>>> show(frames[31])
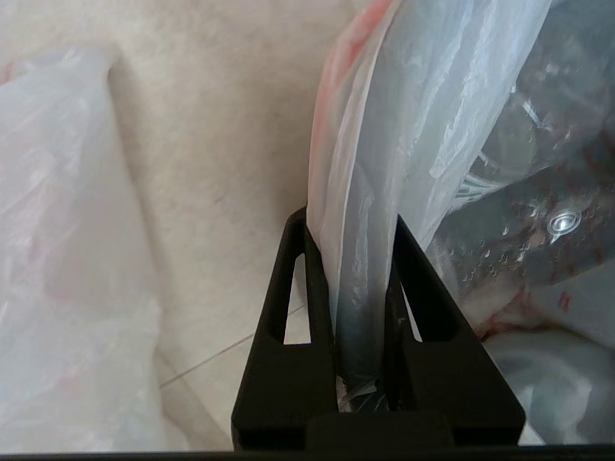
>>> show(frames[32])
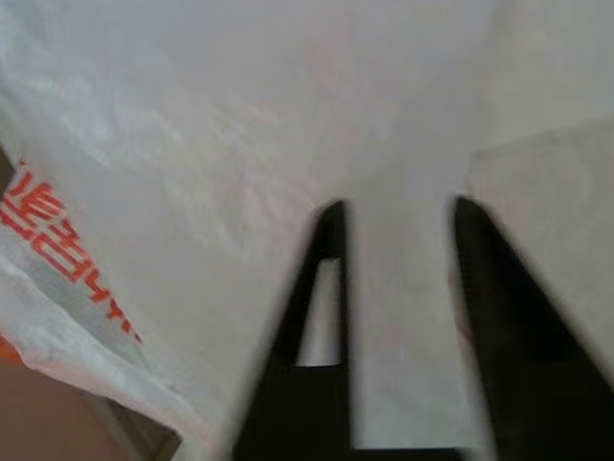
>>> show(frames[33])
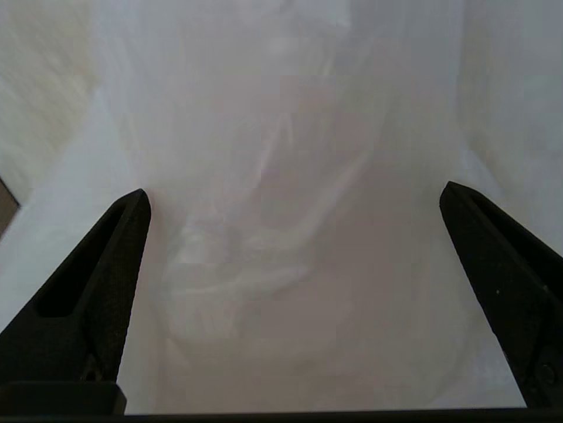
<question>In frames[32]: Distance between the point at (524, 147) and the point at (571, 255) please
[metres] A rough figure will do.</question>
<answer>roughly 0.09 m</answer>
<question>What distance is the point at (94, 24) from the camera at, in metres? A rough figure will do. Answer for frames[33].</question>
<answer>Looks like 0.24 m.</answer>
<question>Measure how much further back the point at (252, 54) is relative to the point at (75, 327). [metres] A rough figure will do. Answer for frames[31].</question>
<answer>It's 0.07 m farther away.</answer>
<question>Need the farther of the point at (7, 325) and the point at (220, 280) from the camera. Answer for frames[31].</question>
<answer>The point at (220, 280) is further.</answer>
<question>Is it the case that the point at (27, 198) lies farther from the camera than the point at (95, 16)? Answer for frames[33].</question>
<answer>yep</answer>
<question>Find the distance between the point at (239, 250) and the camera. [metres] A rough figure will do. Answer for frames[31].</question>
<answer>Looks like 0.43 m.</answer>
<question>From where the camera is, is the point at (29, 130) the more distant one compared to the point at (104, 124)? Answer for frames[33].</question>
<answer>yep</answer>
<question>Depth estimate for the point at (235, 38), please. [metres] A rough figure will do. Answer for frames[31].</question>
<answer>Its depth is about 0.38 m.</answer>
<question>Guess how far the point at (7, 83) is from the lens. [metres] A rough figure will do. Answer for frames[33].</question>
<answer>About 0.30 m from the camera.</answer>
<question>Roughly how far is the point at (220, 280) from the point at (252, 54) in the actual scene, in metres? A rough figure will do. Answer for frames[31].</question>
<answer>My estimate is 0.22 m.</answer>
